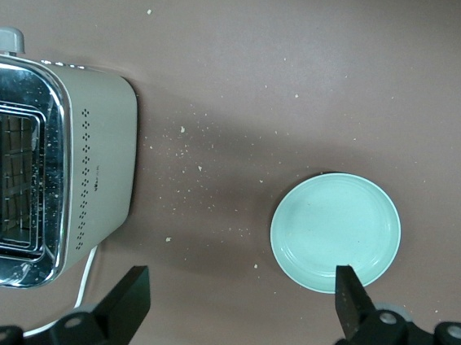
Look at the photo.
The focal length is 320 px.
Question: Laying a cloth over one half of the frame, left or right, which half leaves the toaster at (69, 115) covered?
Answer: left

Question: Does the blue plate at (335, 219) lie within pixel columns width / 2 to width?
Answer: yes

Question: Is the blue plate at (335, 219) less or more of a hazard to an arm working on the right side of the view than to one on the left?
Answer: more

